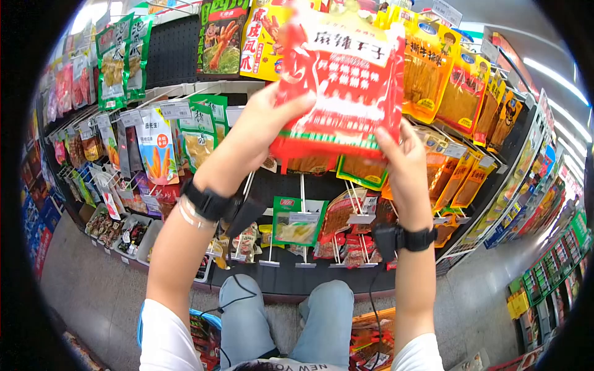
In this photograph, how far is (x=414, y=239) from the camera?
0.778ft

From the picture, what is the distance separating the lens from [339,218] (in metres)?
0.760

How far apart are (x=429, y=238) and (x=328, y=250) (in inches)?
28.27

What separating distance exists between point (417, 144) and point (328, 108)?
0.130 m

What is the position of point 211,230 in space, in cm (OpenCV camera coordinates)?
(-12.6, 5.7, 21.6)

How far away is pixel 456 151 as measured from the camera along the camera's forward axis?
395mm

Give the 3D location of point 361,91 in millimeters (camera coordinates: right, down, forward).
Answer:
(65, -118, 214)

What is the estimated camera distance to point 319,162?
0.610 m

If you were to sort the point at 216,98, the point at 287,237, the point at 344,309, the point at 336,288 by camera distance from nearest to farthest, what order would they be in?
the point at 216,98 < the point at 344,309 < the point at 336,288 < the point at 287,237

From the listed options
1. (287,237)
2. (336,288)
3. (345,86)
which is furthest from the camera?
(287,237)

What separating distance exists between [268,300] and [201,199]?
95.5cm

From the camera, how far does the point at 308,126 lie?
217 millimetres

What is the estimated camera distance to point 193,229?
0.651 feet

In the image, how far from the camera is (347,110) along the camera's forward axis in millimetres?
218

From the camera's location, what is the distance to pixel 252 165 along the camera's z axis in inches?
8.41

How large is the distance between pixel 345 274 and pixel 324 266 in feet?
0.428

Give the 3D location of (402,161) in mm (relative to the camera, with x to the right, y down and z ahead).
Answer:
(113, -30, 216)

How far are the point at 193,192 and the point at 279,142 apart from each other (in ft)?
0.386

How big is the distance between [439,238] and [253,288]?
0.849 m

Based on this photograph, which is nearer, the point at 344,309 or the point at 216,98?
the point at 216,98

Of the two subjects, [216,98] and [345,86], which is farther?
[216,98]

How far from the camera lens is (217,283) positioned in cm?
81.5

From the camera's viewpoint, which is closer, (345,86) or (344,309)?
(345,86)
